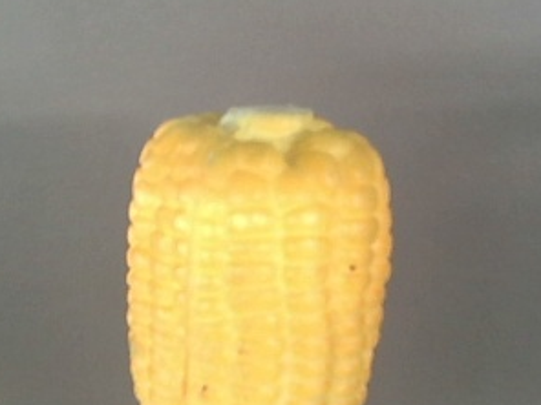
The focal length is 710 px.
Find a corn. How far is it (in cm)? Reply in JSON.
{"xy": [262, 203], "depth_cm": 11.4}
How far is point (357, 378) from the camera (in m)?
0.126
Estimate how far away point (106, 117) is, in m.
0.278
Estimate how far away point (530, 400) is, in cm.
32.2
